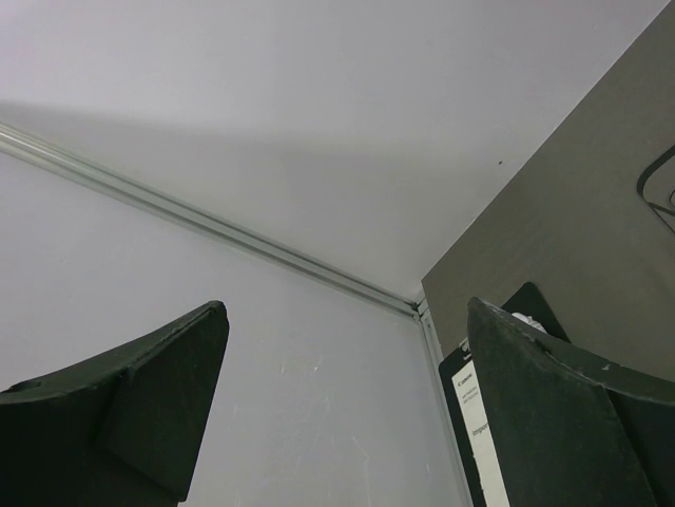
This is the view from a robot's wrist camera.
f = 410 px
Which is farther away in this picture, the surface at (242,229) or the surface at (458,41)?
The surface at (242,229).
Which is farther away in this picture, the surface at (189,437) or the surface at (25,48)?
The surface at (25,48).
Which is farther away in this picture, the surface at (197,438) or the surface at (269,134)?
The surface at (269,134).
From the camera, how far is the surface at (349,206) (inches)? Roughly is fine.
About 29 inches.
